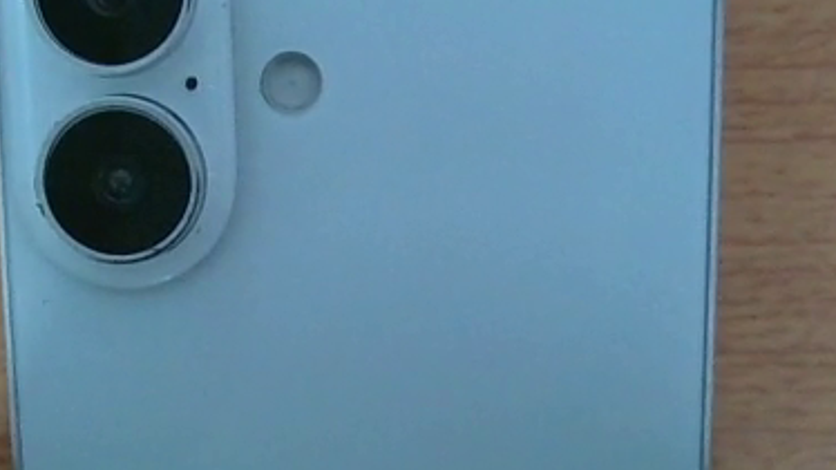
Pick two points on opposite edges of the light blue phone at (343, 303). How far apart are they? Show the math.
Physical size ≈ 7.1 cm
Opposite edges: (5, 303), (714, 303)
Apparent size = 714 - 5 = 709 px
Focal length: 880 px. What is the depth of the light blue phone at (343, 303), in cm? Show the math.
Depth = focal length * physical size / apparent size = 880 * 7.1 / 709 = 8.8 cm
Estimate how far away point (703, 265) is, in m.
0.087
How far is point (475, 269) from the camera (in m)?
0.087
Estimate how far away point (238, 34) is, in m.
0.084
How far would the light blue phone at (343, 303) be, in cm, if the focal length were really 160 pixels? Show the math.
Depth = focal length * physical size / apparent size = 160 * 7.1 / 709 = 1.6 cm
